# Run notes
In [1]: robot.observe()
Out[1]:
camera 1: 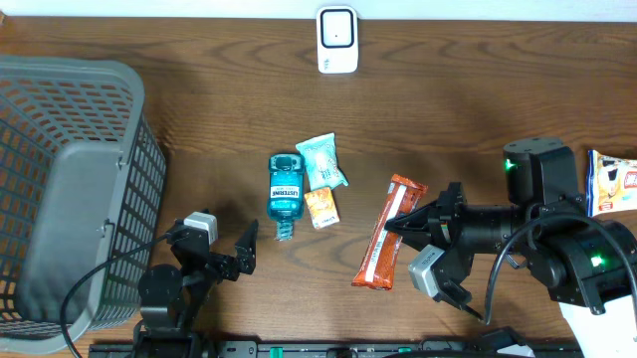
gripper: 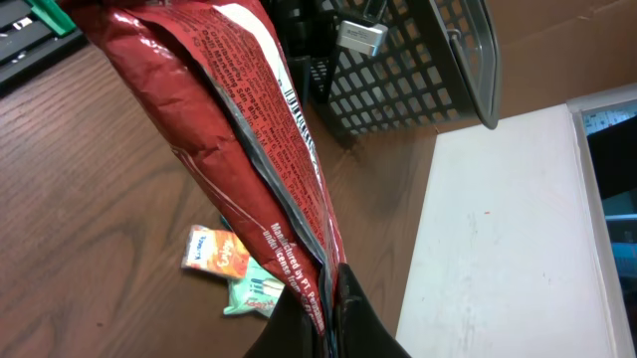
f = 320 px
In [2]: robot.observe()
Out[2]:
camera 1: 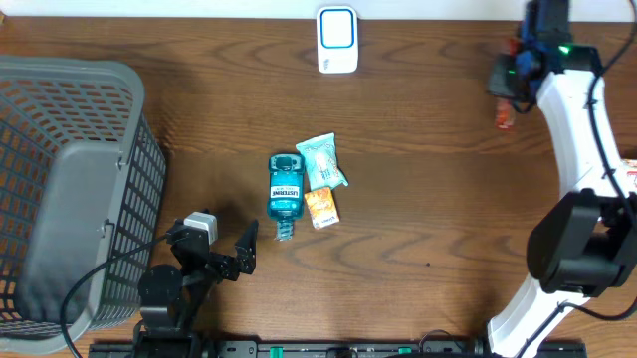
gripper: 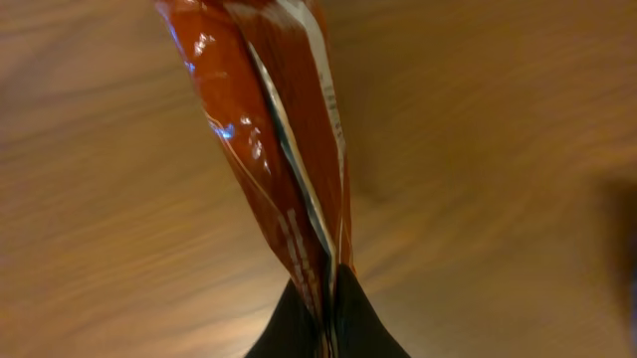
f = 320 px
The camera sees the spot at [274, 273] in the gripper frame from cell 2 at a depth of 25 centimeters.
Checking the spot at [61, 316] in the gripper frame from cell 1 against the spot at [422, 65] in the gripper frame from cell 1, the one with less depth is the spot at [61, 316] in the gripper frame from cell 1.
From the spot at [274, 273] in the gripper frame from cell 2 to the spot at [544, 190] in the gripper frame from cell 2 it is 23 centimeters.
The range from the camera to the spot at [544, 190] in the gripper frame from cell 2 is 26 centimeters.
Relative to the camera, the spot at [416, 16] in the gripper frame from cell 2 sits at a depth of 26 centimeters.
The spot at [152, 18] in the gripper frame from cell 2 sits 26 centimeters from the camera.
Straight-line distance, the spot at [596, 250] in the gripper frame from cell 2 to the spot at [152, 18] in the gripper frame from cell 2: 40 centimeters.
